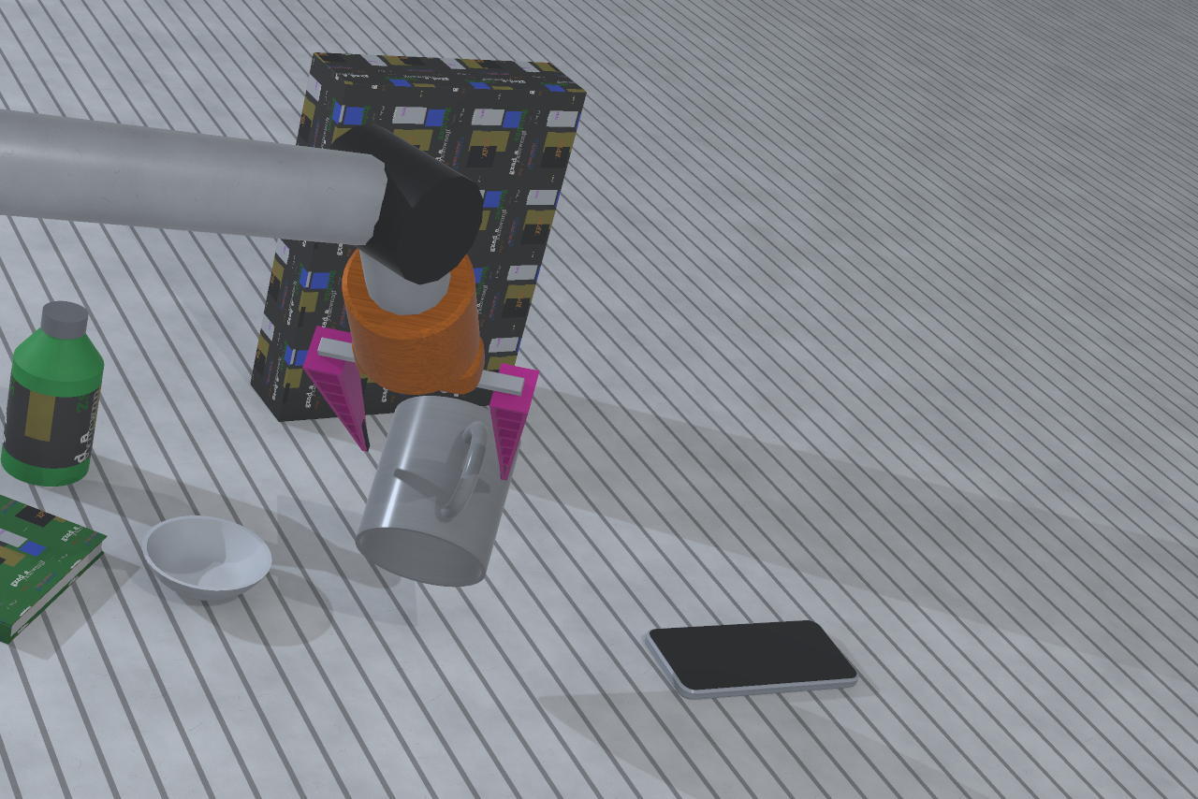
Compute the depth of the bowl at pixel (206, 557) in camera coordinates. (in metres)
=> ~1.27 meters
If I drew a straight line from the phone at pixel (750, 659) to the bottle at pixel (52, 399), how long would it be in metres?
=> ~0.51 meters
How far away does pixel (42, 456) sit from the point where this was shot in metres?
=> ~1.29 meters
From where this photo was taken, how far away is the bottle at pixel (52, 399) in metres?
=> ~1.27 meters
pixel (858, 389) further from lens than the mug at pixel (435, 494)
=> yes
